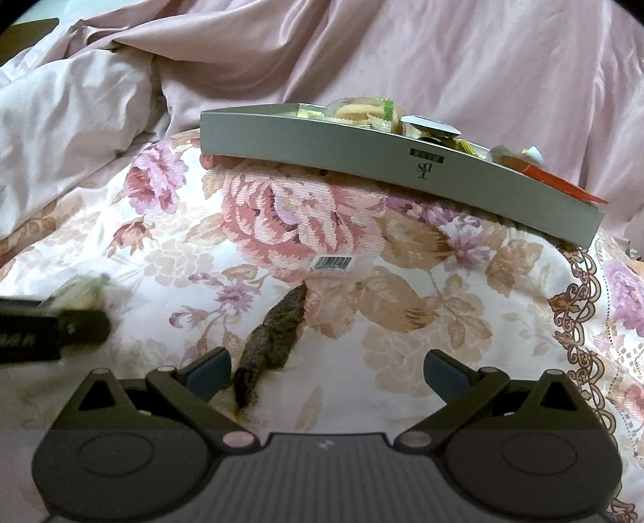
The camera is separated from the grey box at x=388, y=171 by 19.8 cm.
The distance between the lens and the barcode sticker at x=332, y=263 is 22.3 cm.
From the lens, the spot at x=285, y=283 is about 20.4 cm away.
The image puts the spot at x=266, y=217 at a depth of 24.6 cm.
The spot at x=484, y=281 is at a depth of 21.2 cm.
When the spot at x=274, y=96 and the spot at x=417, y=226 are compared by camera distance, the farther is the spot at x=274, y=96.
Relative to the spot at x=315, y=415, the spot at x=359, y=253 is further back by 9.7 cm.
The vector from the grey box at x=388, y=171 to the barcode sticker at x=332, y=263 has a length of 7.8 cm.
